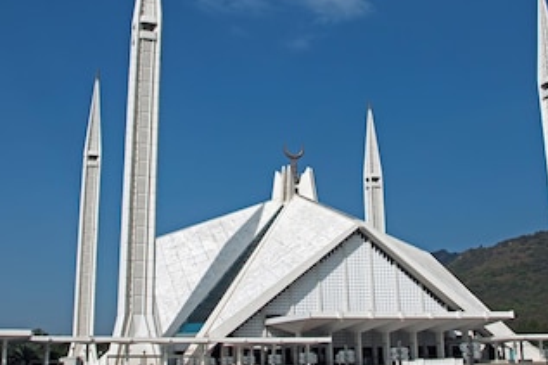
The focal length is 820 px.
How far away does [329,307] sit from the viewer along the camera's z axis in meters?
38.6

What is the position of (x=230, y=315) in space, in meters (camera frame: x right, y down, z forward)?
(-1.89, 5.83, 36.08)

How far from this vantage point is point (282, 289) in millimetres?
37307

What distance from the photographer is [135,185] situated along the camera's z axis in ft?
108

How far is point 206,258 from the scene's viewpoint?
45.5 meters

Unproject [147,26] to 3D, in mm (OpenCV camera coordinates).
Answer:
(-5500, -6784, 35460)

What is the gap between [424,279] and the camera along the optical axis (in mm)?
39962

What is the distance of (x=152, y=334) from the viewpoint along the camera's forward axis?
31.7 meters

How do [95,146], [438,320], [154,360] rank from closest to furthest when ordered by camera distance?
[154,360]
[438,320]
[95,146]

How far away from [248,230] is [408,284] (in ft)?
36.2

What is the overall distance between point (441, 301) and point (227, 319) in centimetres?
1148

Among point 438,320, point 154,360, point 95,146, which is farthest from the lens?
point 95,146

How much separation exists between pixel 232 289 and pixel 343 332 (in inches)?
230

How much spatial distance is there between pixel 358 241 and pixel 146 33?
14395mm

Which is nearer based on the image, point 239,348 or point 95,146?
point 239,348

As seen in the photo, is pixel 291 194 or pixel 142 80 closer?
pixel 142 80

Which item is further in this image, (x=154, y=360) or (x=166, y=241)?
(x=166, y=241)

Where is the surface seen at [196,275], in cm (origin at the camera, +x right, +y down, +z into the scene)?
(-413, 496, 4373)

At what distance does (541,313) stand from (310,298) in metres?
42.0

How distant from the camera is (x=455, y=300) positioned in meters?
39.8

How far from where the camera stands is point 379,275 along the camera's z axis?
132 feet

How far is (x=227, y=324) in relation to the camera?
35.5m

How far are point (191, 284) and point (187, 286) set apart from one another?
0.66ft
